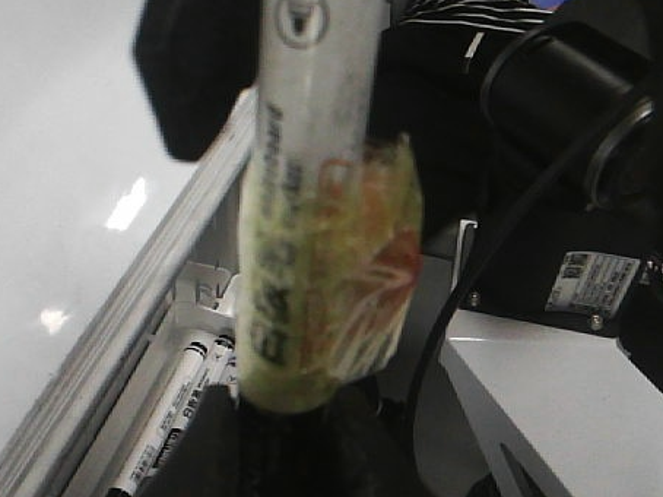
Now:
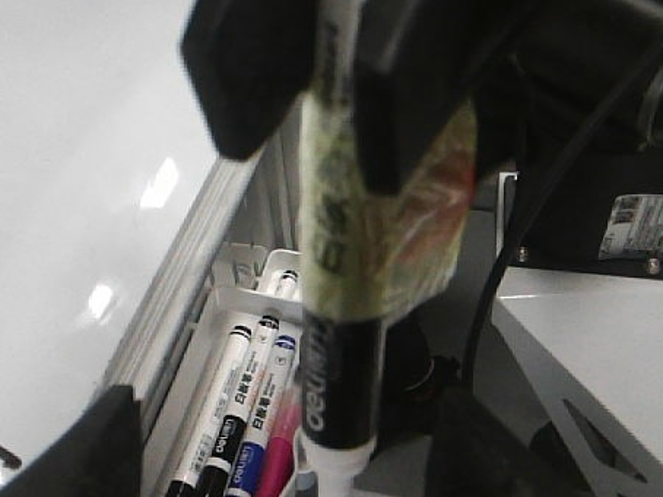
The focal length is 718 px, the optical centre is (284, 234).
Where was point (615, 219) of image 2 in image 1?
[564, 274]
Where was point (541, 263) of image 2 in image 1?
[491, 309]
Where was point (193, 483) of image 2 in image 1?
[131, 491]
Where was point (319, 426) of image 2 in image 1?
moved
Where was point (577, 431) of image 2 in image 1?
[511, 476]
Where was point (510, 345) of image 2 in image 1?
[455, 386]
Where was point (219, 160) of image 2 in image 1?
[190, 176]
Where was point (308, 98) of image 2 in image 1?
moved
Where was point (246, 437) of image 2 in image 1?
hidden
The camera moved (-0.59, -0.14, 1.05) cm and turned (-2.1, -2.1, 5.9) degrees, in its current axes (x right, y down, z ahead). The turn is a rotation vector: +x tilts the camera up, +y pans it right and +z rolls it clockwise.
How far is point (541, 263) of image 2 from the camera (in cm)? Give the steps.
In image 1: (491, 309)
Lens distortion: small
Without the rotation = (491, 309) rotated by (2.1, 2.1, -5.9) degrees = (525, 260)
Shift in x = 525 − 541 = -16 px
Pixels from centre = 525 − 284 = 241 px
Depth = (focal length × move right − pixels from centre × move ahead) ÷ shift = (718 × (-0.59) − 241 × 1.05) ÷ (-16) = (-423.62 − 253.05) ÷ (-16) = -676.67 ÷ (-16) = 42.3 cm
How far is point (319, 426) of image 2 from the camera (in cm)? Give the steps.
In image 1: it moved, so can't triangulate
Depth by eye ≈ 14.1 cm
